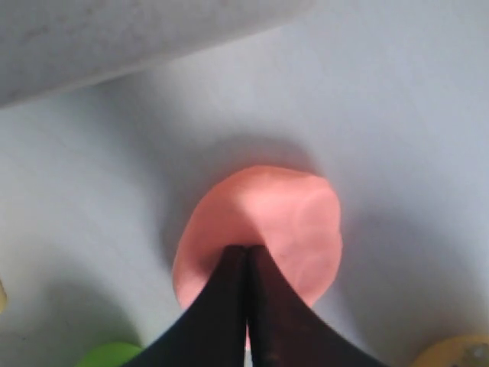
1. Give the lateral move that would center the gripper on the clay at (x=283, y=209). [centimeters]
1.1 cm right
